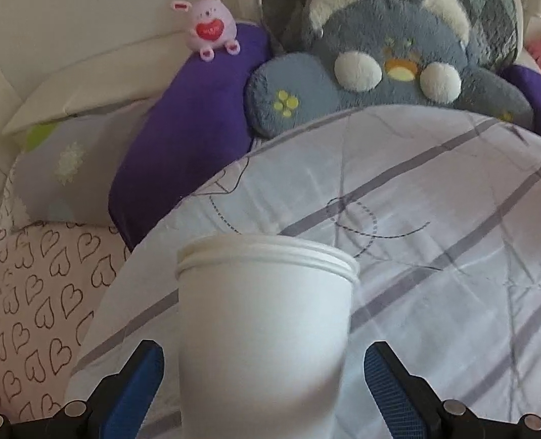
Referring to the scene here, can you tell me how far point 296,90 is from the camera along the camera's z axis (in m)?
0.591

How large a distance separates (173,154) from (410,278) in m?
0.396

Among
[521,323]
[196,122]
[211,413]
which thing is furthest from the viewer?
[196,122]

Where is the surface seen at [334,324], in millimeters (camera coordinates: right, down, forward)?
(22, 34, 97)

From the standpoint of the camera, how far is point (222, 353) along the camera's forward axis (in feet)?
0.284

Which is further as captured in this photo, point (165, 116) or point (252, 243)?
point (165, 116)

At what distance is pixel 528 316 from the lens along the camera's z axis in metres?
0.126

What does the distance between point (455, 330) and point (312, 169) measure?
0.416 feet

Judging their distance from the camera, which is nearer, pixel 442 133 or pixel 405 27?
pixel 442 133

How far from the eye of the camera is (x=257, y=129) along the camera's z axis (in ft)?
2.099

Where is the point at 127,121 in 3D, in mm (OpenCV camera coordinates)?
(-351, -256, 698)

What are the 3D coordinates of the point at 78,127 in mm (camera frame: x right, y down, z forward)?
(-550, -291, 761)

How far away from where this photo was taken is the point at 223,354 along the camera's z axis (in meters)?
0.086

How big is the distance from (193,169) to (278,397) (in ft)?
1.347

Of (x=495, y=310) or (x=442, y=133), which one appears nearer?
(x=495, y=310)

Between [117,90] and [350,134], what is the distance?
2.830 feet

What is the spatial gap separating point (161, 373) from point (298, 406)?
55 mm

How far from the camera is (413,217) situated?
0.552 ft

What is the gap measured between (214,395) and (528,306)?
0.174 meters

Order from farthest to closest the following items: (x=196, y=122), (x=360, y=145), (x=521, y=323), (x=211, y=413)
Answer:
(x=196, y=122) → (x=360, y=145) → (x=521, y=323) → (x=211, y=413)

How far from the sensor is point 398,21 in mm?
509

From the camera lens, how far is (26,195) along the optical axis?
2.522ft

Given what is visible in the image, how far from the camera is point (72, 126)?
30.44 inches
